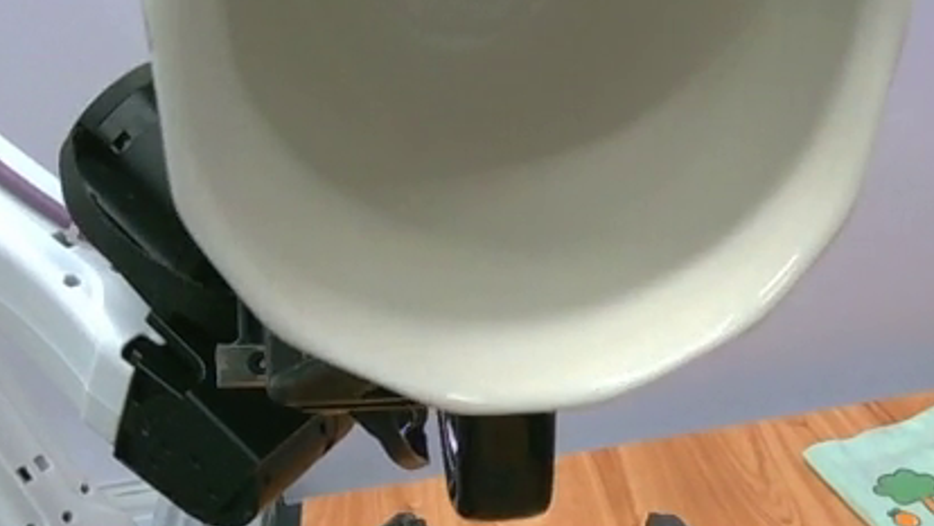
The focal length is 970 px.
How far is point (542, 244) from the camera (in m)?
0.13
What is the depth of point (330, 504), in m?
0.80
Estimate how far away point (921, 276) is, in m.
0.87
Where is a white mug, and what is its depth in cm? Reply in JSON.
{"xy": [524, 77], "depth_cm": 13.4}
